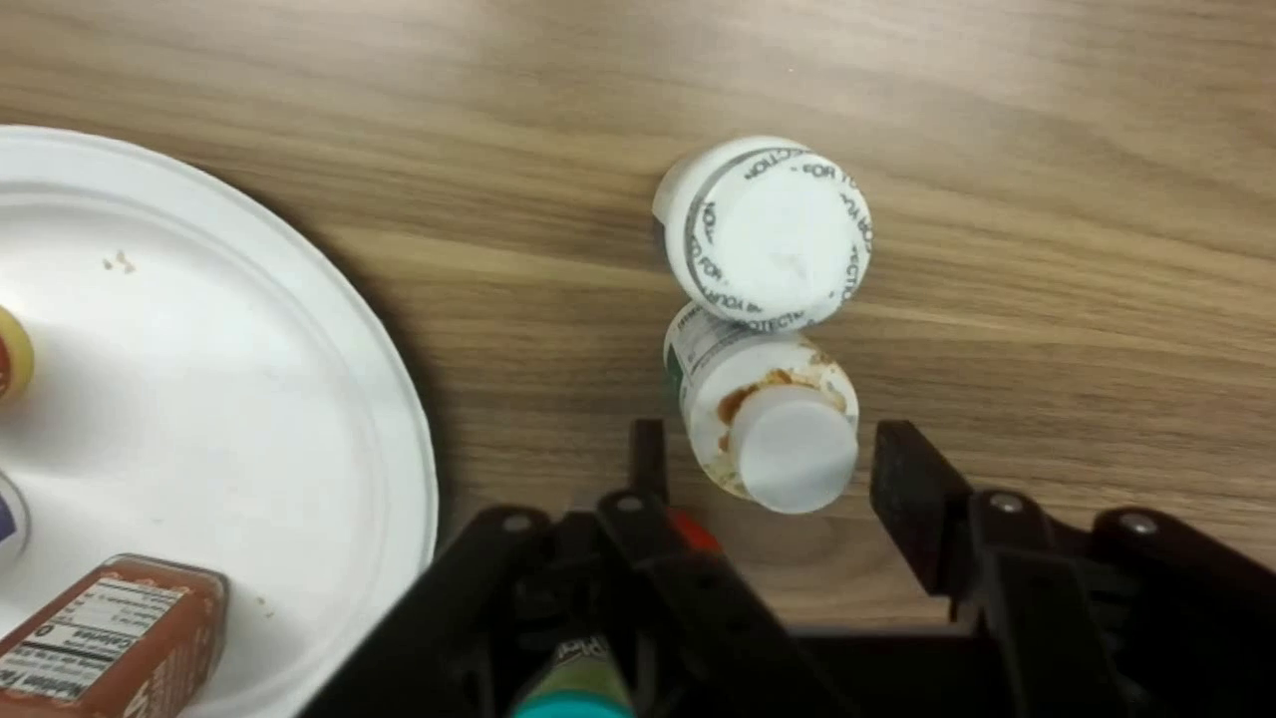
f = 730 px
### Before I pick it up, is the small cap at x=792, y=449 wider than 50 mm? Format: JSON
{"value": false}

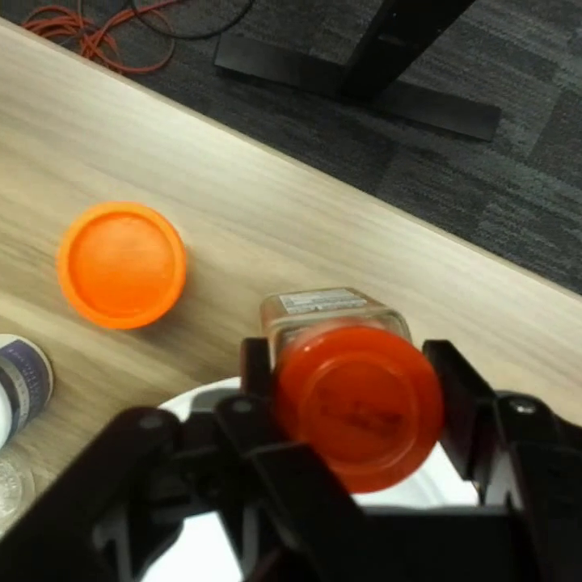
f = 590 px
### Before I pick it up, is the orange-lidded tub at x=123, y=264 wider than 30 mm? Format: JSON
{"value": true}

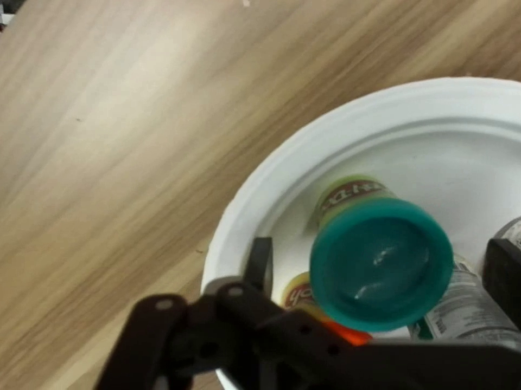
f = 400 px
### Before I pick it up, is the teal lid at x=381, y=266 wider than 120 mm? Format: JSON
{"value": false}

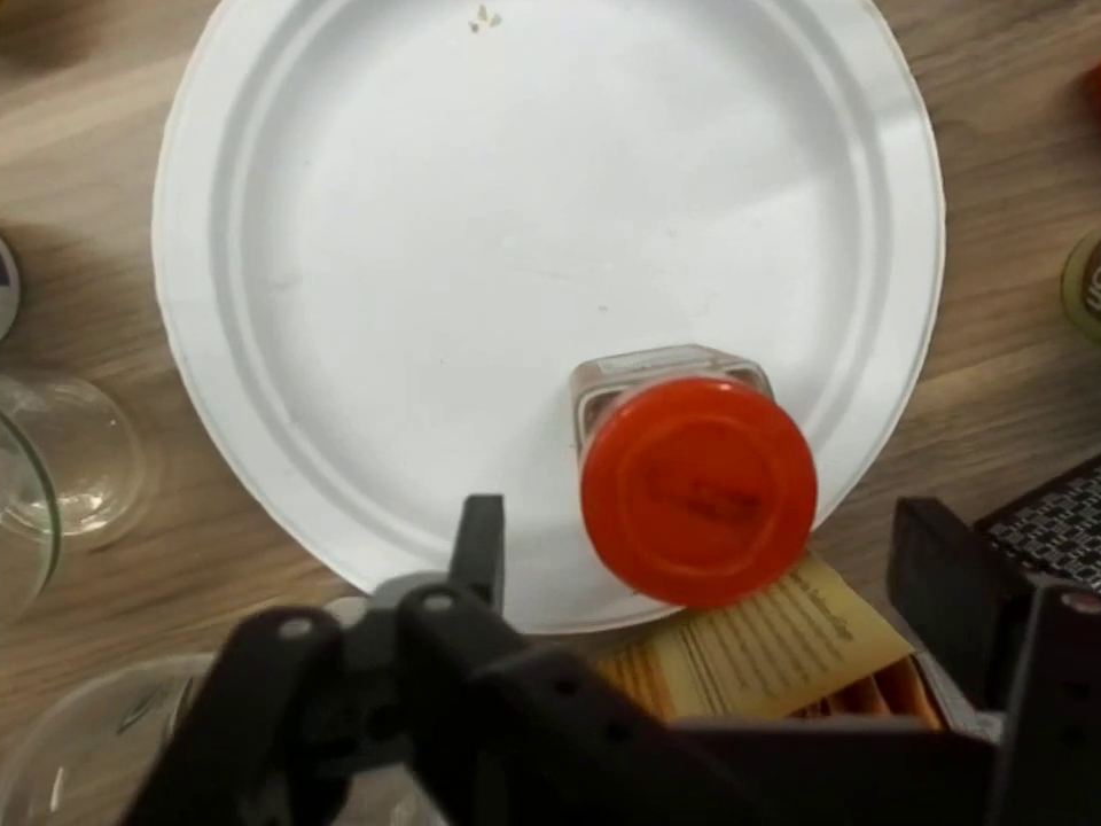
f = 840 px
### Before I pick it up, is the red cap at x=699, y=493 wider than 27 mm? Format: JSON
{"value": true}

